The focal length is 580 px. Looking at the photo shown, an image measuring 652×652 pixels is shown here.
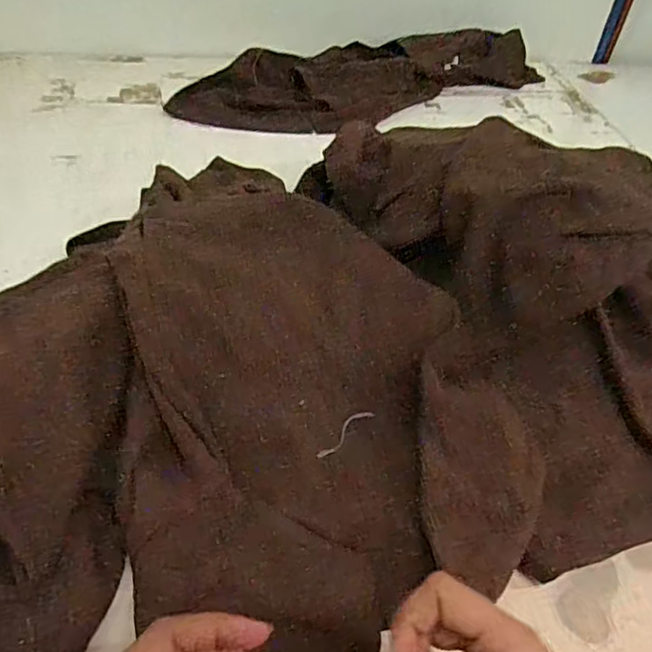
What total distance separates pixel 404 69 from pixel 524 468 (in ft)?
2.420

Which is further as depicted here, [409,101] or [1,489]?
[409,101]

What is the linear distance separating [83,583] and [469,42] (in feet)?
3.129

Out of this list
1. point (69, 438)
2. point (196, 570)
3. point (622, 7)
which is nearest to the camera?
point (196, 570)

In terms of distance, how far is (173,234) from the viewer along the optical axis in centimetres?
50.4

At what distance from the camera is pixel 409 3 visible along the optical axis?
108.5 cm

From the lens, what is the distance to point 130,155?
0.783 m

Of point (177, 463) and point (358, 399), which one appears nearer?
point (177, 463)

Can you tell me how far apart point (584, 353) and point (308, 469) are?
10.59 inches

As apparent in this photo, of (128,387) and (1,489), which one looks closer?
(1,489)

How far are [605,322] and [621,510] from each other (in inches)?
6.43

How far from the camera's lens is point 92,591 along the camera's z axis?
37.9 centimetres

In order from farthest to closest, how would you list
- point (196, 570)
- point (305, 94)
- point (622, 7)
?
point (622, 7)
point (305, 94)
point (196, 570)

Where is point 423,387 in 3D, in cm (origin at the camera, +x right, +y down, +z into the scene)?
(8.0, 5.0, 47.6)

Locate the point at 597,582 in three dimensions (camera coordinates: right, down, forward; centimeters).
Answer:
(19.7, 18.6, 42.4)

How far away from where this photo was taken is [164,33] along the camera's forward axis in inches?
40.27

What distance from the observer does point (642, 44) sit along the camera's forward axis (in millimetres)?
1375

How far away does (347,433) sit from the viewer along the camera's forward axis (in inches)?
17.71

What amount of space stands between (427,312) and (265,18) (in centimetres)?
78.8

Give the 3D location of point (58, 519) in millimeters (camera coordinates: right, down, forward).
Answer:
(-176, 127, 384)

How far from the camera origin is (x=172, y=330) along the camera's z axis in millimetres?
452

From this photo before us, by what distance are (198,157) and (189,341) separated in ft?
1.359

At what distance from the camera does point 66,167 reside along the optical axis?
75.9 centimetres
